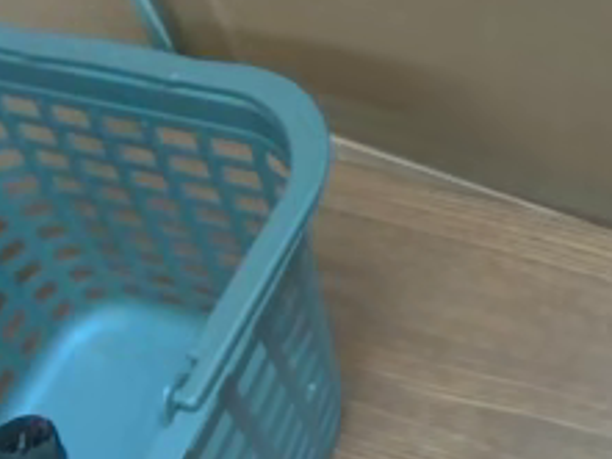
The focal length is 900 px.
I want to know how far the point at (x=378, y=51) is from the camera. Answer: Close to 28.2 inches.
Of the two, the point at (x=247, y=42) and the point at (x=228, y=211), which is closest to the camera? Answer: The point at (x=228, y=211) sits closer.
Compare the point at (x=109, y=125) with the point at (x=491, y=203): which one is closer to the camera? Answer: The point at (x=109, y=125) is closer.
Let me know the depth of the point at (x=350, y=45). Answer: Close to 28.8 inches.
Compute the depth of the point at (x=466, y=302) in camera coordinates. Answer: Somewhere near 27.0 inches.
